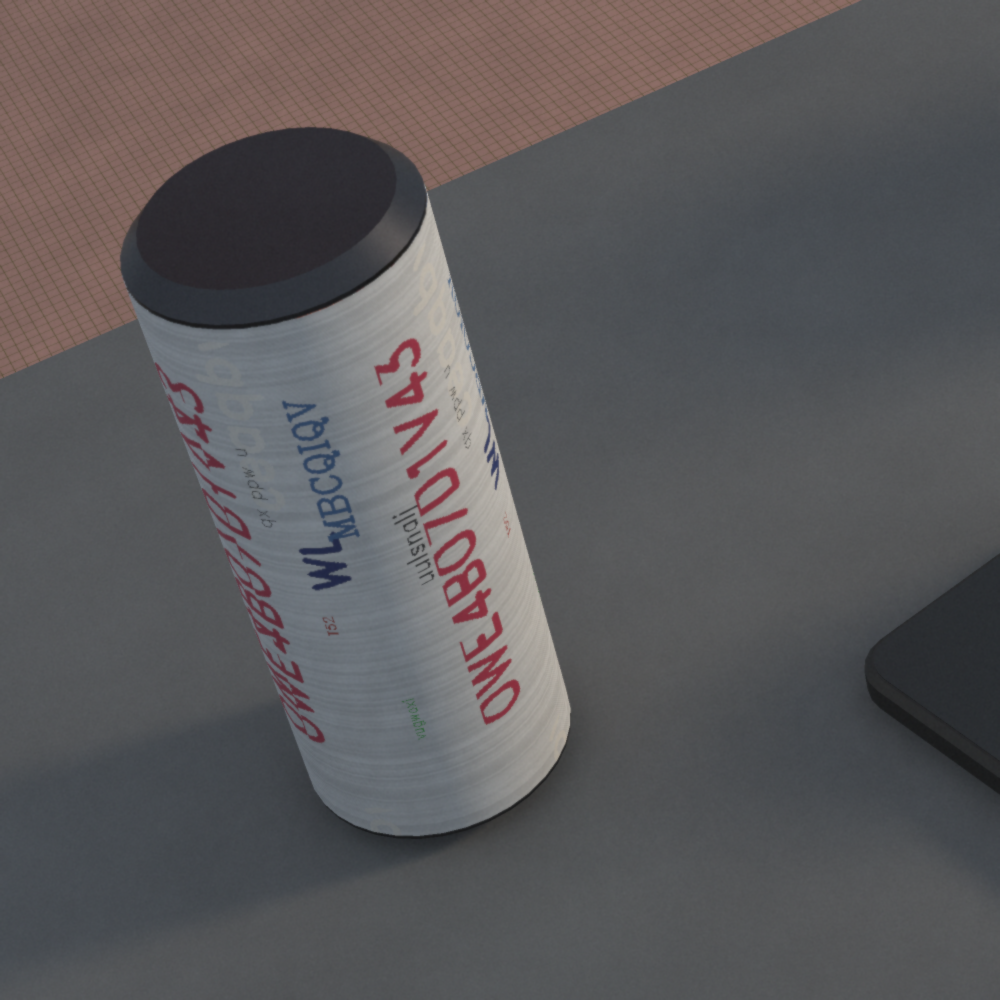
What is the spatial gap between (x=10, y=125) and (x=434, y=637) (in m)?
2.154

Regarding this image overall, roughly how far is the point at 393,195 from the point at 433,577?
7.1 cm

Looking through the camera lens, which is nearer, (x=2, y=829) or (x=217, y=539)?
(x=2, y=829)

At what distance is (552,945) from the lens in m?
0.512

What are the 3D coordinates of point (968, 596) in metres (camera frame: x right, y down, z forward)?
(0.091, 0.019, 0.545)

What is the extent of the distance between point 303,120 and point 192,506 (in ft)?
6.178

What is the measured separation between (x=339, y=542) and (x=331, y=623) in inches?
0.79

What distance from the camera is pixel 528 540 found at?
59.7 centimetres

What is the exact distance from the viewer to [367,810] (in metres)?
0.532

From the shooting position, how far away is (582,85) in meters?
2.426

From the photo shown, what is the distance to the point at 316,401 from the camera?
1.519ft

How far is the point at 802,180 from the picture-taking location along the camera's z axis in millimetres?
672

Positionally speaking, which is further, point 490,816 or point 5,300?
point 5,300

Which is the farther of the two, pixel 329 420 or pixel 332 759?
pixel 332 759

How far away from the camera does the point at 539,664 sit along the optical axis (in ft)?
1.730

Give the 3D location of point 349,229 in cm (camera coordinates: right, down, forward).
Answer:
(-2.5, -4.4, 45.9)

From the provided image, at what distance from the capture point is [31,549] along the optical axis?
63.0 cm
